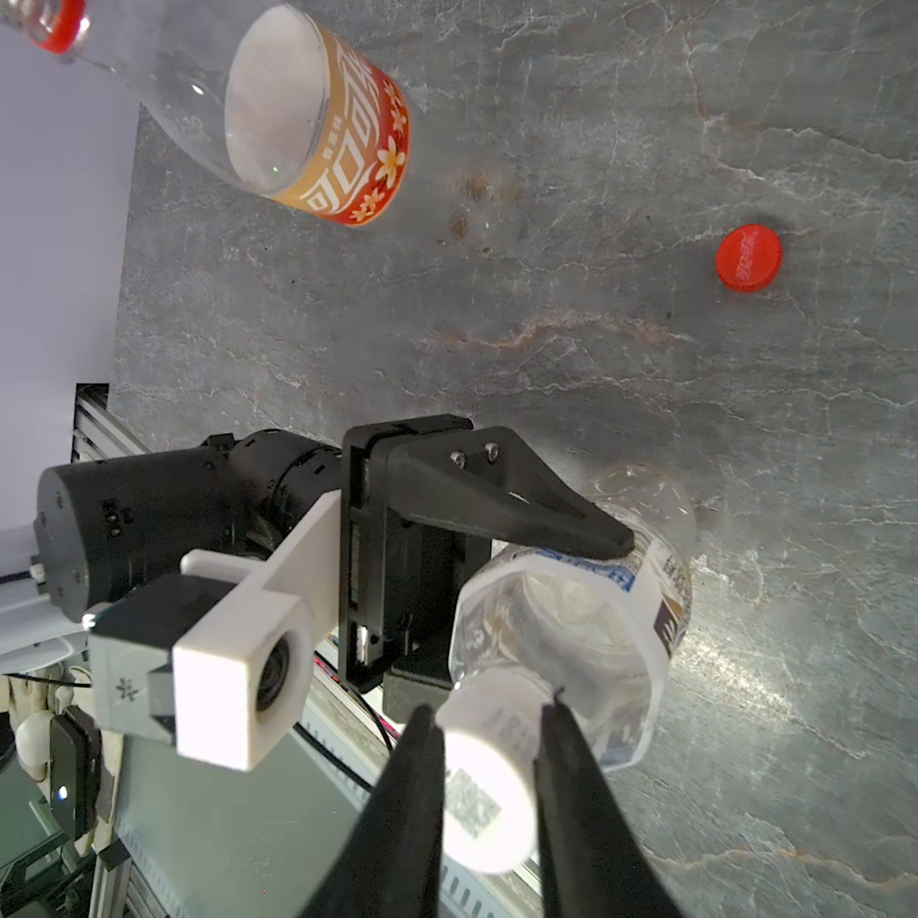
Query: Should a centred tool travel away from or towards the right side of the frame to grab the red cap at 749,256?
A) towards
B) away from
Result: A
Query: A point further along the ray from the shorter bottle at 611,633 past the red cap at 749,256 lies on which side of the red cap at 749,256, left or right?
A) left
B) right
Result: B
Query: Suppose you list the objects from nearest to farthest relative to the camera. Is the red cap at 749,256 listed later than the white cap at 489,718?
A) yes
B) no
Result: A
